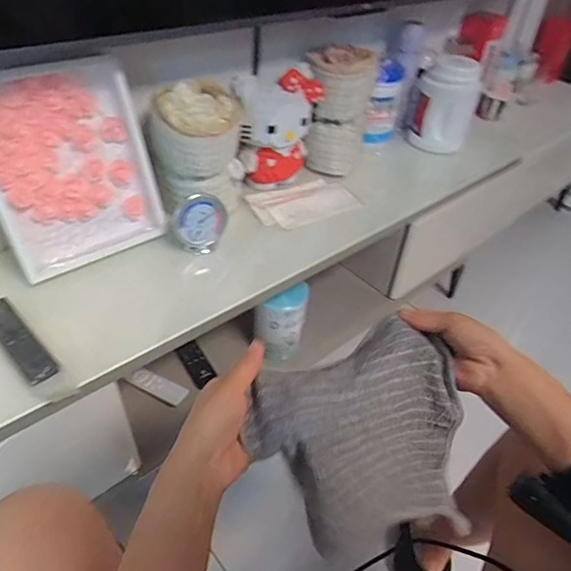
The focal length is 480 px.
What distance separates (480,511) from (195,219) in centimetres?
58.3

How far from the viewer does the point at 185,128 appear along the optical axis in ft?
2.303

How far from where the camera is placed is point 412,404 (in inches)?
17.67

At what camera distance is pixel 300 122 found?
878mm

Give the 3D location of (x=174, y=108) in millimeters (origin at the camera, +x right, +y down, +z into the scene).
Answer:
(-168, -267, 720)

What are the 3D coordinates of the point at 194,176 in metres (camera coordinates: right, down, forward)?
(-0.148, -0.177, 0.776)

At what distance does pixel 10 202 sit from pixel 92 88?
20.2 centimetres

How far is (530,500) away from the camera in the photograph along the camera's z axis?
1.379ft

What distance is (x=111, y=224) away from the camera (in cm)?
76.5

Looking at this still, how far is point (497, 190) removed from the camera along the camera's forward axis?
111.9 centimetres

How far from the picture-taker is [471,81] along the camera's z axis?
1035mm

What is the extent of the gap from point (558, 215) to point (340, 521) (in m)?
1.757

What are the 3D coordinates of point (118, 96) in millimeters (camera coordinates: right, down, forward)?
(-244, -276, 697)

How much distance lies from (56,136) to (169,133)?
0.157m

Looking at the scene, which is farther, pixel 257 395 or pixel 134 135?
pixel 134 135

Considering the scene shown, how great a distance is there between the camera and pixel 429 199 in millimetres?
1259

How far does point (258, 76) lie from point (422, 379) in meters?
0.696

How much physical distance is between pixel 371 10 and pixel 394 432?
0.855 meters

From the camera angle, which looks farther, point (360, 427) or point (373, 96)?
point (373, 96)

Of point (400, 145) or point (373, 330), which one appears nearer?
point (373, 330)

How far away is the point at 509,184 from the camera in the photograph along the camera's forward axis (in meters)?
1.146

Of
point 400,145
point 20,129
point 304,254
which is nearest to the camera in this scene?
point 20,129

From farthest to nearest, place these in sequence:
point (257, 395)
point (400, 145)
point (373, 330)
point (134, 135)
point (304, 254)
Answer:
point (400, 145)
point (304, 254)
point (134, 135)
point (373, 330)
point (257, 395)
